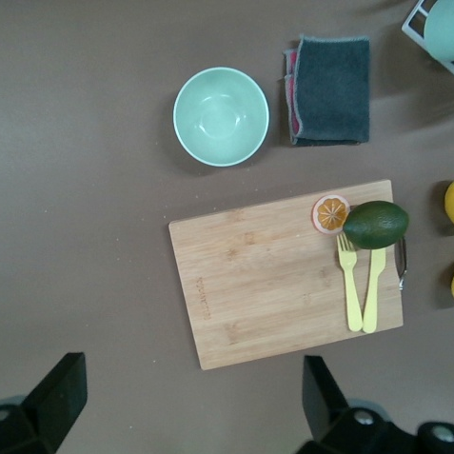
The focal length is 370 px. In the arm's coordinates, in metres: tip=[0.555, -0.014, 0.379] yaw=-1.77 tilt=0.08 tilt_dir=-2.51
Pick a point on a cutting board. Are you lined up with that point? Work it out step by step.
Cutting board: at (261, 275)
Spot straight below the gripper: (195, 227)
Gap right in the image ~ 0.095 m
Gap up in the image ~ -0.076 m
Image right, in the arm's axes = (cos(yaw), sin(yaw)) = (cos(-1.77), sin(-1.77)) = (-0.198, -0.980)
Image up, in the arm's axes = (-sin(yaw), cos(yaw)) = (0.980, -0.198)
Move = gap right * image right + gap up * image up = 0.095 * (-0.198, -0.980) + (-0.076) * (0.980, -0.198) = (-0.093, -0.078) m
Goal = tip + move = (0.555, -0.014) + (-0.093, -0.078) = (0.462, -0.092) m
Length of the move = sqrt((-0.093)**2 + (-0.078)**2) = 0.121 m
Lined up (within 0.02 m)? 0.121 >= 0.02, so no
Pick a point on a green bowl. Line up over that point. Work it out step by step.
Green bowl: at (221, 108)
Spot straight below the gripper: (195, 227)
Gap right in the image ~ 0.039 m
Gap up in the image ~ 0.162 m
Image right, in the arm's axes = (cos(yaw), sin(yaw)) = (cos(-1.77), sin(-1.77)) = (-0.198, -0.980)
Image up, in the arm's axes = (-sin(yaw), cos(yaw)) = (0.980, -0.198)
Move = gap right * image right + gap up * image up = 0.039 * (-0.198, -0.980) + 0.162 * (0.980, -0.198) = (0.151, -0.070) m
Goal = tip + move = (0.555, -0.014) + (0.151, -0.070) = (0.706, -0.084) m
Length of the move = sqrt(0.151**2 + (-0.070)**2) = 0.166 m
Lined up before moving (within 0.02 m)? 0.166 >= 0.02, so no
